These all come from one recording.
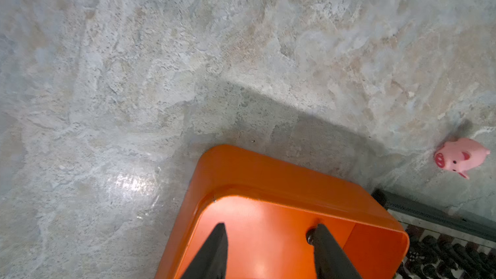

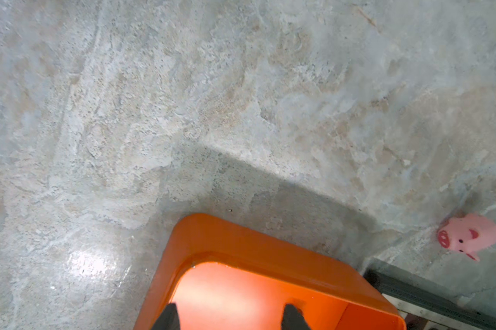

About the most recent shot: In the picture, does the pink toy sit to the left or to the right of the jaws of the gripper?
right

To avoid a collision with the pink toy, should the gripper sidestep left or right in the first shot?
left

